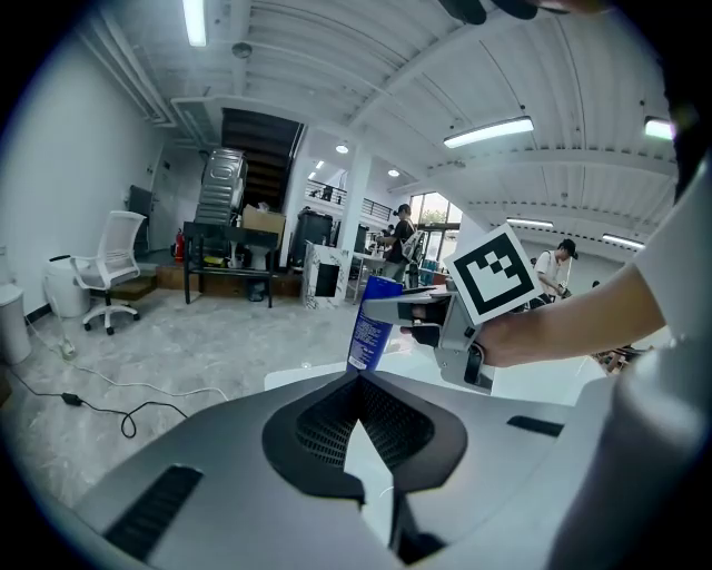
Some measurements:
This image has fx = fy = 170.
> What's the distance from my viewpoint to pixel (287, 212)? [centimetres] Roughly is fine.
Around 239 cm
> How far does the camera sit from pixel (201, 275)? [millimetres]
Around 1734 mm
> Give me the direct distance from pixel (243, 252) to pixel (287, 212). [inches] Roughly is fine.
Around 39 in
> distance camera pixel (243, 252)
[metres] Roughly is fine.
Around 2.41 m
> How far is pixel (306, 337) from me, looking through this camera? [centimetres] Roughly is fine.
Around 144 cm
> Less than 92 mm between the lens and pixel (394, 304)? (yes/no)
No
